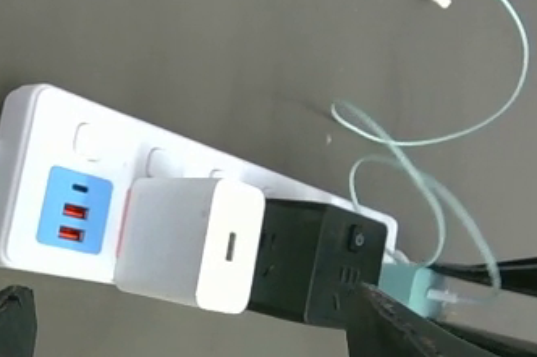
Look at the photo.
I'm wondering whether the white charger at x=188, y=243 is less wide than 3 centimetres. -> no
How far back from the lens is the power strip in centimeters? A rough figure will do. Tell me briefly. -> 27 centimetres or so.
From this vantage point, how far off is the white charger at x=188, y=243 in centimeters? A rough figure will do. Answer in a sentence. -> It's 26 centimetres away.
Quick one: depth of the black cube adapter in centimeters? A rough figure will do. Answer in a sentence. -> It's roughly 30 centimetres from the lens.
